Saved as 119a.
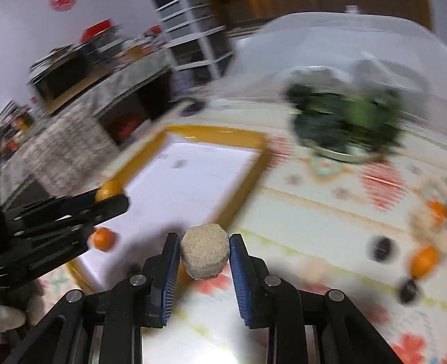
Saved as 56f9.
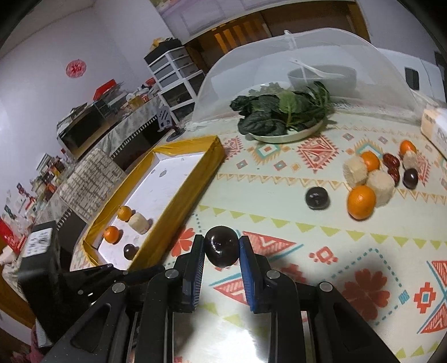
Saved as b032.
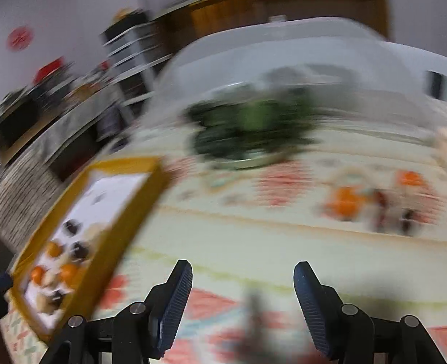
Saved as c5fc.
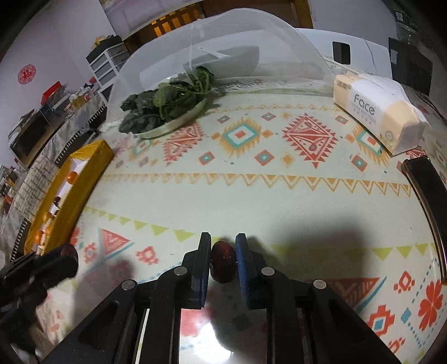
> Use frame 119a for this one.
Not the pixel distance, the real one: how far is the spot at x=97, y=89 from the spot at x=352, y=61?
~131.5 cm.
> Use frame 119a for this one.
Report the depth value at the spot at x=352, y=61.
~38.0 cm.
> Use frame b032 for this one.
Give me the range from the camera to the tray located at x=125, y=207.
~26.4 cm.
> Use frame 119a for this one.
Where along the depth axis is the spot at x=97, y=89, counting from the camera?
~107.4 cm.
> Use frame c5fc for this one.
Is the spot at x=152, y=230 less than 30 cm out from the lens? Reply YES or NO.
YES.
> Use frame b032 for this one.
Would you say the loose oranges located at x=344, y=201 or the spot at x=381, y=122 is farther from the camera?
The spot at x=381, y=122.
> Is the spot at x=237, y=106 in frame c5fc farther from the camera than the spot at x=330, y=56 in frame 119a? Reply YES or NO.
NO.
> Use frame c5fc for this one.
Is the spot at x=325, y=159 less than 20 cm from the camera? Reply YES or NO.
YES.
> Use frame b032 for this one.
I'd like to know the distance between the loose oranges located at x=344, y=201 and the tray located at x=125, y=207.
~25.3 cm.
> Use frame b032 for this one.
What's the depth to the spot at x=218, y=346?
~14.9 cm.
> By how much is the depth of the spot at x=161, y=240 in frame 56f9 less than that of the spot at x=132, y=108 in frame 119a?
140.7 cm.
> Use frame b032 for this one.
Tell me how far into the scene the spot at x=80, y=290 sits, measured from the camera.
~18.8 cm.
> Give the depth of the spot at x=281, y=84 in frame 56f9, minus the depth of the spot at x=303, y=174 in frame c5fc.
32.0 cm.
